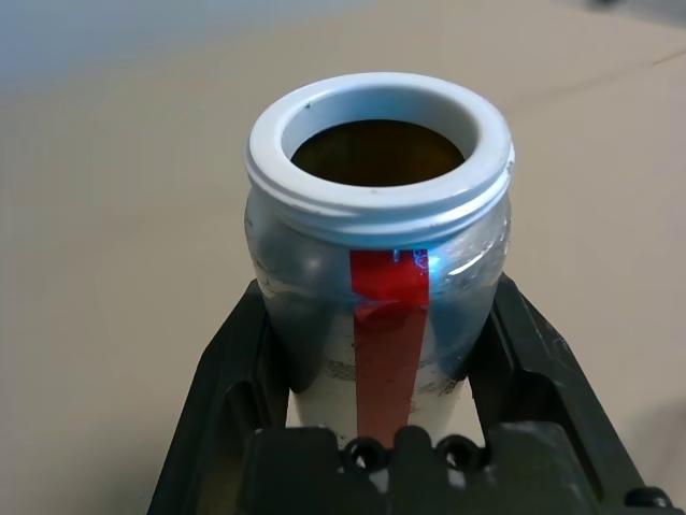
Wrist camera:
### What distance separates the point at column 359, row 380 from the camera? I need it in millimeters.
84mm.

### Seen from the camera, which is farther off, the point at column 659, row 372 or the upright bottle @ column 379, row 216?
The point at column 659, row 372.

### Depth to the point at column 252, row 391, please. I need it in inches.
3.1in.

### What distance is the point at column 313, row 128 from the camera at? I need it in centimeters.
8.8cm.

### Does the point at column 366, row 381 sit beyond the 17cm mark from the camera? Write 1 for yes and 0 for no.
0

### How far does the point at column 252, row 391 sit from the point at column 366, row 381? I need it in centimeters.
2.3cm.

